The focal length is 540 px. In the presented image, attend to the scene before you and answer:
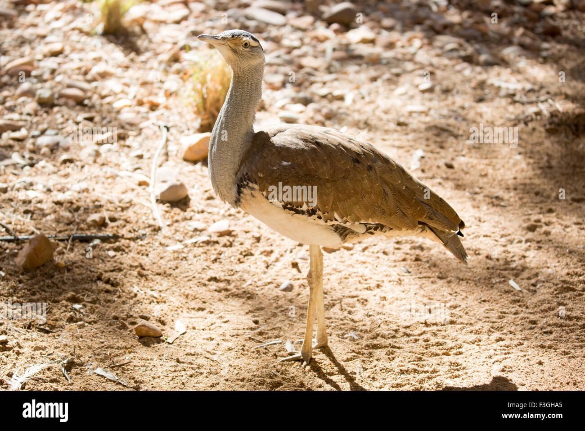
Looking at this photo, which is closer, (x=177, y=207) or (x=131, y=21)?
(x=177, y=207)

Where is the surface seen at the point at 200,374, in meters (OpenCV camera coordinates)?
(-0.61, 1.04, 3.56)

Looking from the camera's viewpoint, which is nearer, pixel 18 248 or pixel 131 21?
pixel 18 248

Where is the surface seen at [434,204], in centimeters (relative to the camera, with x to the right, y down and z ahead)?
(98, -8, 373)

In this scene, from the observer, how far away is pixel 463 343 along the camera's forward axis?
3.89 meters

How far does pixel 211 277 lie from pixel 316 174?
5.06 ft

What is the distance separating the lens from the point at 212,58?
246 inches

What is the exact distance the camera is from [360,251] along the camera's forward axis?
491 cm

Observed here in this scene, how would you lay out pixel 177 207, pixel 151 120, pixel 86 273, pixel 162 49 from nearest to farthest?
pixel 86 273
pixel 177 207
pixel 151 120
pixel 162 49

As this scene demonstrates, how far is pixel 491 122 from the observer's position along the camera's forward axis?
6555 millimetres

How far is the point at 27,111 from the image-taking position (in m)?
6.11

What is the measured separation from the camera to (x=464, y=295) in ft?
14.3

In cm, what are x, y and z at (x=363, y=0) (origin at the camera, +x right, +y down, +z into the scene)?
(116, -350, 888)

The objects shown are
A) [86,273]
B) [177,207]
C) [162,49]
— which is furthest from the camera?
[162,49]

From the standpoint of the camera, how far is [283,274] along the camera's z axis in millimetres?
4609

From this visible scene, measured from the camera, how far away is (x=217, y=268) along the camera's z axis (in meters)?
4.58

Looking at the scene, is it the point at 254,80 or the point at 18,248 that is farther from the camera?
the point at 18,248

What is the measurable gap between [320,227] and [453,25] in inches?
246

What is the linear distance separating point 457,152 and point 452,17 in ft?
11.5

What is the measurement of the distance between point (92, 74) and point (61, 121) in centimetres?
100

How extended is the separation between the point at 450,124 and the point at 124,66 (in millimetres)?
4183

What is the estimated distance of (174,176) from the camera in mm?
5391

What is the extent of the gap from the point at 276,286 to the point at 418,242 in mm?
1446
